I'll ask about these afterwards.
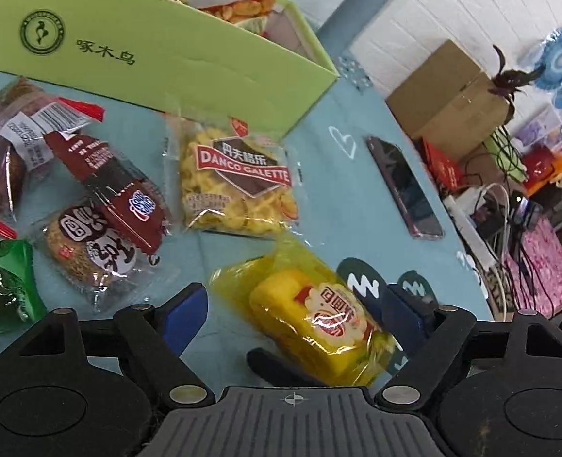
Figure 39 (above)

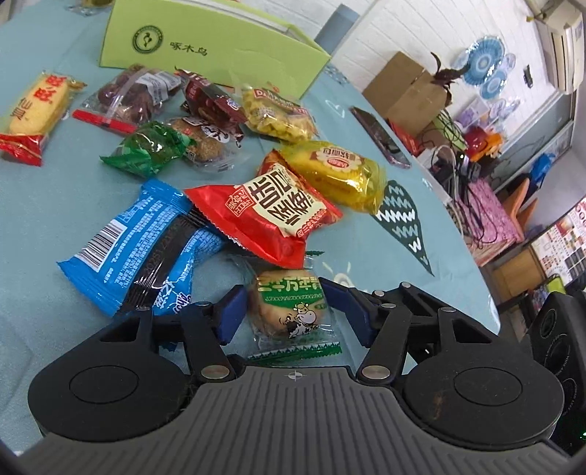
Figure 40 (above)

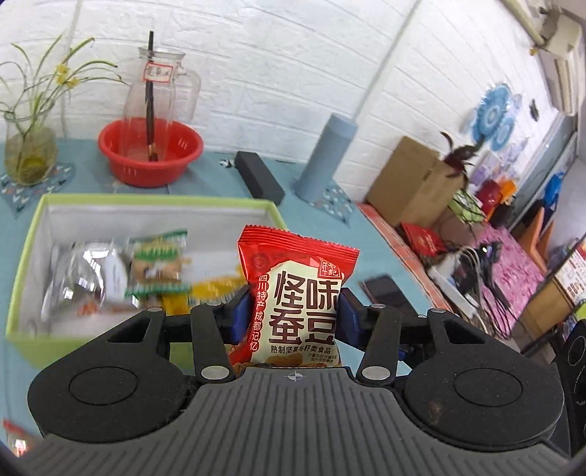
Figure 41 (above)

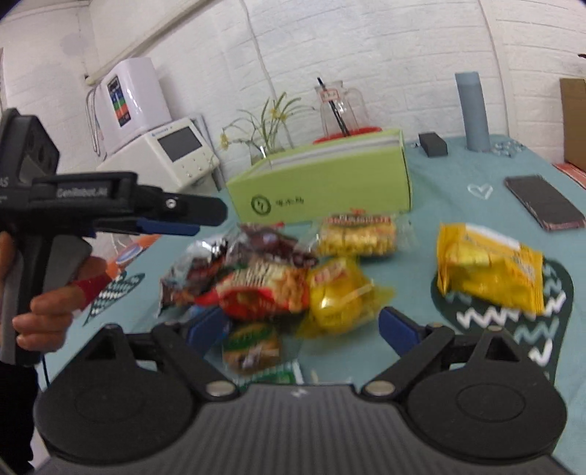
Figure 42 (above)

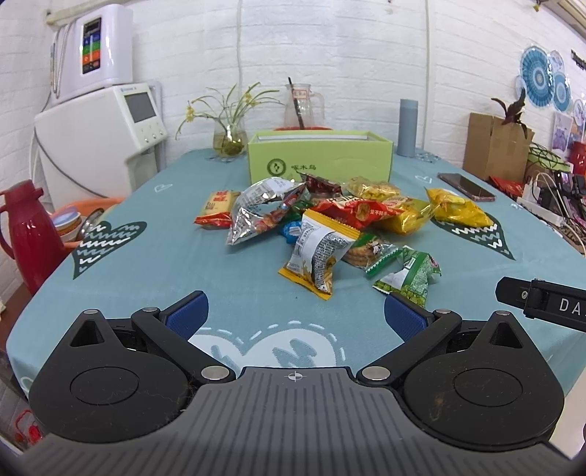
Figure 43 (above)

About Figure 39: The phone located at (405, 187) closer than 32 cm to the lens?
no

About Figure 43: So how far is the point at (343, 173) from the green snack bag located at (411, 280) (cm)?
32.0

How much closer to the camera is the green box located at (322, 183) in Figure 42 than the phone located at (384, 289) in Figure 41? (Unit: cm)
6.2

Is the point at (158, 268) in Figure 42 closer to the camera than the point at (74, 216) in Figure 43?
yes

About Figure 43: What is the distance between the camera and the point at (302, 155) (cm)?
50.3

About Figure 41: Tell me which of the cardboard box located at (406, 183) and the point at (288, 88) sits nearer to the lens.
point at (288, 88)

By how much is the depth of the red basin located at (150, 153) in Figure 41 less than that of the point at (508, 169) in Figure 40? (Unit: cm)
176.5

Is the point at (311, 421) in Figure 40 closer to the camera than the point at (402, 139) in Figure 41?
yes

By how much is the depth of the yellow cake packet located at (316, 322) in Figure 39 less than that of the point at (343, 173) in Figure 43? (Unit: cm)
32.3

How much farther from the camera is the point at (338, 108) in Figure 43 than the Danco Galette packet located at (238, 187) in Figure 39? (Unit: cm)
64.7

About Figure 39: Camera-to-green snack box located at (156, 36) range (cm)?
21.0

